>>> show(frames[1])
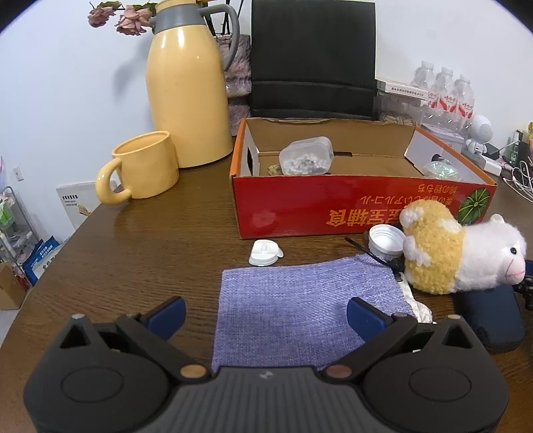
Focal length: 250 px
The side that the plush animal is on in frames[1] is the right.
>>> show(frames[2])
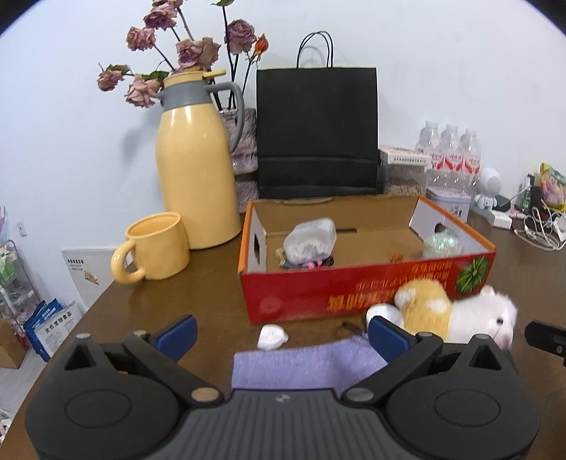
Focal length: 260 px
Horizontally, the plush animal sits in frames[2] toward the right.
